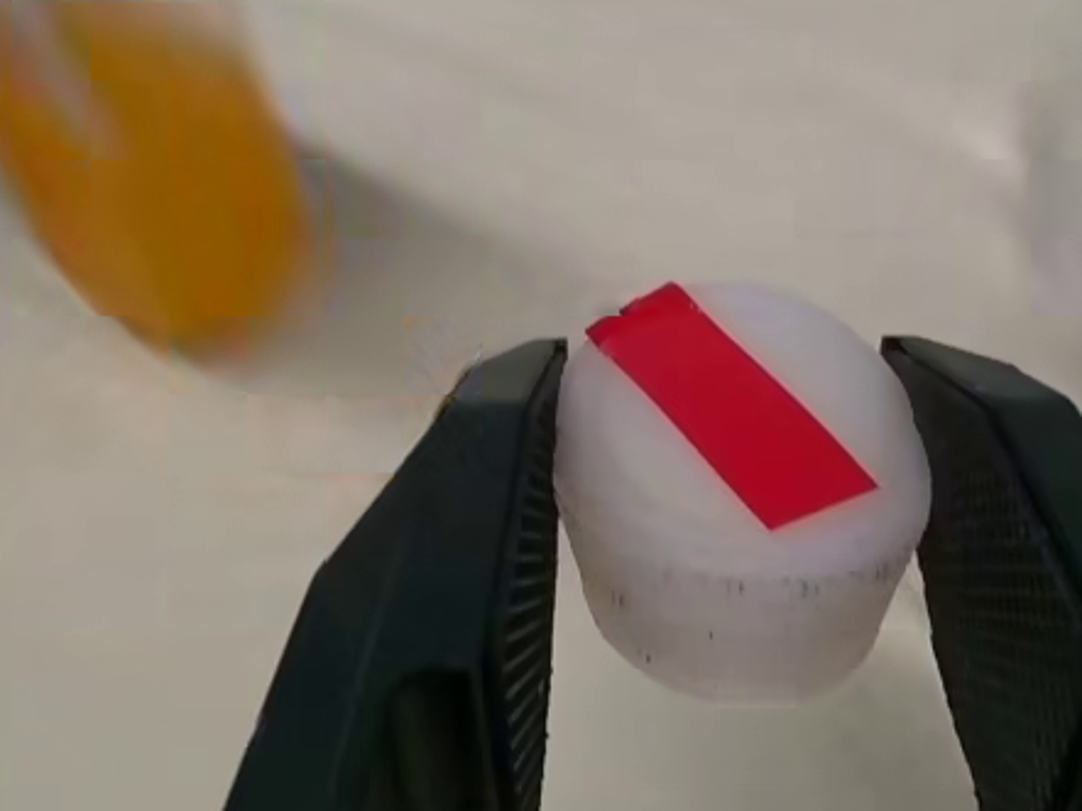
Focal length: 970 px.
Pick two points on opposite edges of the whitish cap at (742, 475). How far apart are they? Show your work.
Actual size ≈ 3.7 cm
Edge pixels: (742, 285), (742, 697)
Apparent size = 697 - 285 = 412 px
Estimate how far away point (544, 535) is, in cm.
7.6
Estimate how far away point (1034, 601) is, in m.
0.065
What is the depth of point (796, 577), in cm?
7.4
